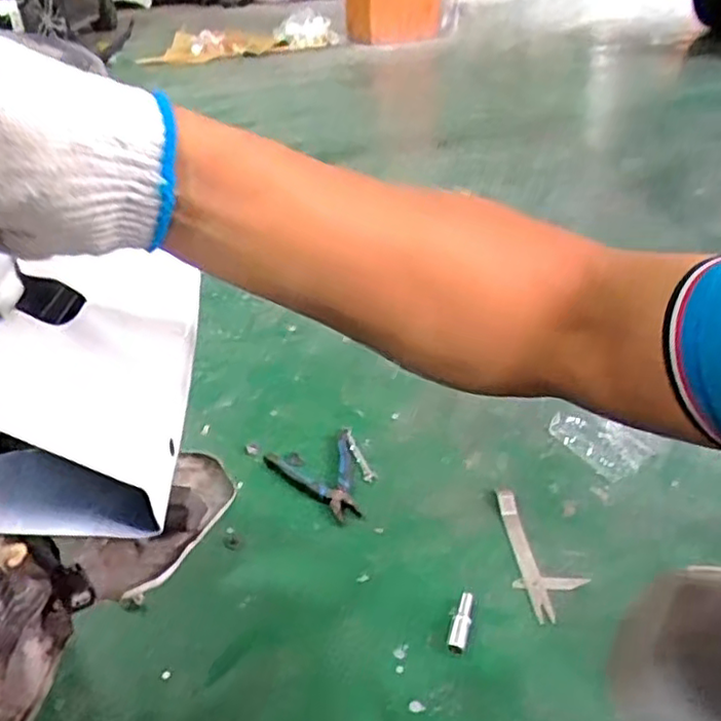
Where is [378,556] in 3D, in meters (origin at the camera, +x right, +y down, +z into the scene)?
(0.024, 0.261, 0.915)

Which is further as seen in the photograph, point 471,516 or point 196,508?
point 471,516

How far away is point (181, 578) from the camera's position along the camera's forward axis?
2.855 ft

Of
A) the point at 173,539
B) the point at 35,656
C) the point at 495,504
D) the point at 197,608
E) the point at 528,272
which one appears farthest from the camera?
the point at 495,504

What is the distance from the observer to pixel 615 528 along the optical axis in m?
0.935

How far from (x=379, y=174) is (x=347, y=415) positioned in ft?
4.716

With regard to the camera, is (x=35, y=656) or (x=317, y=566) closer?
(x=35, y=656)

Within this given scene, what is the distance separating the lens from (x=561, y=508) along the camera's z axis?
3.221 feet

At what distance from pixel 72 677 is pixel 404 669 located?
375 millimetres

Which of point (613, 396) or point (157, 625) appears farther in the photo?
point (157, 625)

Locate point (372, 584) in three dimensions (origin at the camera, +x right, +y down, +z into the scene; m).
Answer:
(0.015, 0.286, 0.875)

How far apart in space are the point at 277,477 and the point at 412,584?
0.290m

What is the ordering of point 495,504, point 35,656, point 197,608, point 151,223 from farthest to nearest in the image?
point 495,504, point 197,608, point 35,656, point 151,223

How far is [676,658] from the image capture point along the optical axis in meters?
0.321

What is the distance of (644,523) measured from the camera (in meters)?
0.921

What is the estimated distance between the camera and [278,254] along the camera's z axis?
0.285m

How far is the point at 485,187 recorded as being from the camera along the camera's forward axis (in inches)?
93.16

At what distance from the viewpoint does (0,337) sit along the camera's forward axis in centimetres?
31.4

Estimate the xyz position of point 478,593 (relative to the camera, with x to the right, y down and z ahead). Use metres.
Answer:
(0.147, 0.290, 0.855)

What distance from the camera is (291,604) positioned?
85.7 centimetres

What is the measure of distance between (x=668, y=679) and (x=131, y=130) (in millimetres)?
327

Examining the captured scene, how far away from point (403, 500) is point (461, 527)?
105 millimetres

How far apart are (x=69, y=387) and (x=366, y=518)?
0.731 metres
